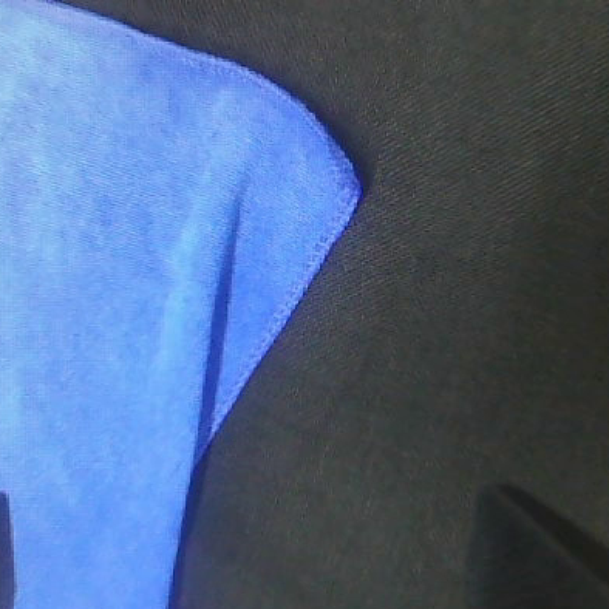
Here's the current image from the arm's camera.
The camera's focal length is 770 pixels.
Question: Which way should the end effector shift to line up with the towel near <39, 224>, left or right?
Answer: Left.

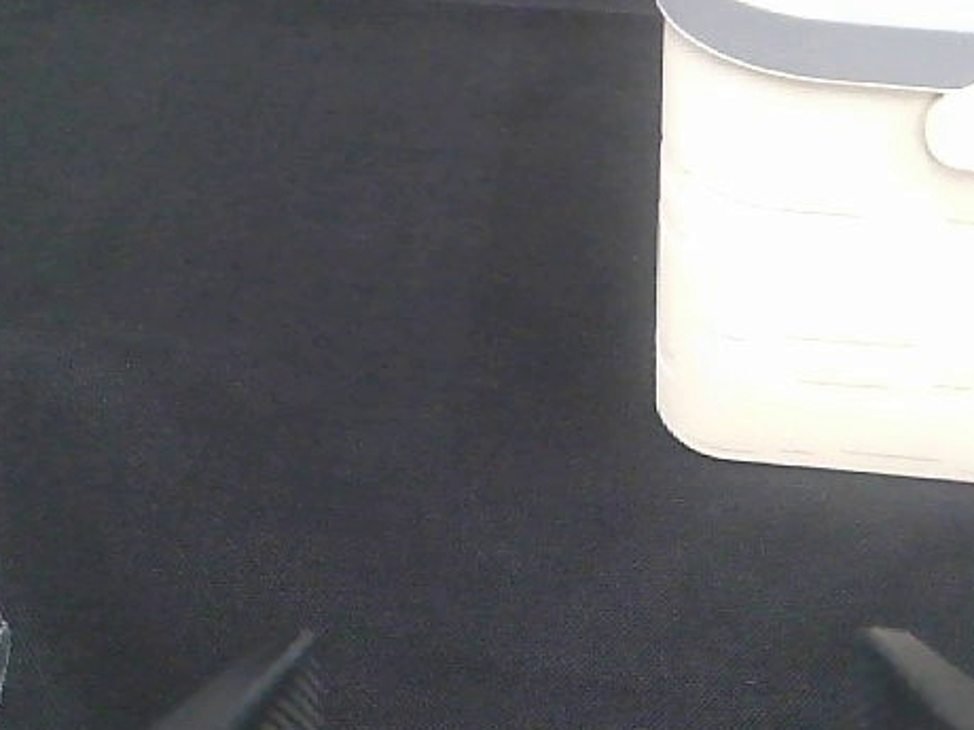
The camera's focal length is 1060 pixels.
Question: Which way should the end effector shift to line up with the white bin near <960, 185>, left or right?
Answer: Right.

